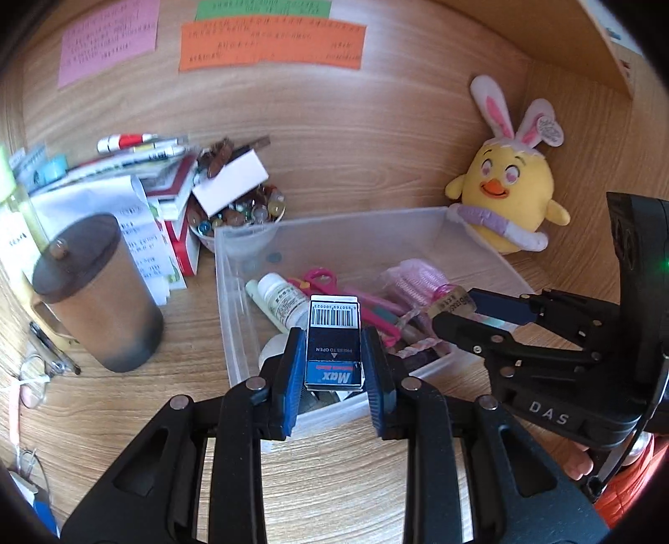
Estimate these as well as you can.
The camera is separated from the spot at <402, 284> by 23.5 centimetres.
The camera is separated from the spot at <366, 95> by 26.8 centimetres.
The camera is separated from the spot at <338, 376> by 11.1 centimetres.
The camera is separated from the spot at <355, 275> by 28.6 centimetres.
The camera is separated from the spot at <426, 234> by 29.8 centimetres.
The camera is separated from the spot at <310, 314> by 13.2 centimetres.
